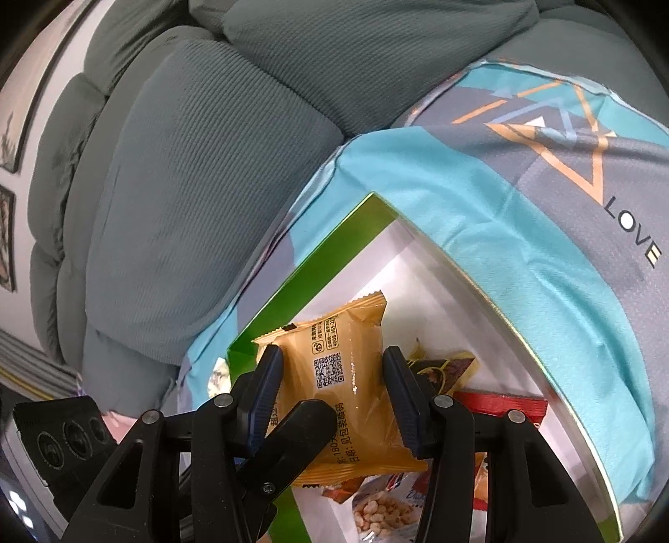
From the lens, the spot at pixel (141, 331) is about 0.447 meters away.
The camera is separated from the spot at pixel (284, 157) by 0.340 meters.
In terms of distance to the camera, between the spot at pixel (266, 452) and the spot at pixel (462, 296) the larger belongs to the spot at pixel (462, 296).
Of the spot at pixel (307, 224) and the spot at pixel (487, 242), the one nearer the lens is the spot at pixel (487, 242).
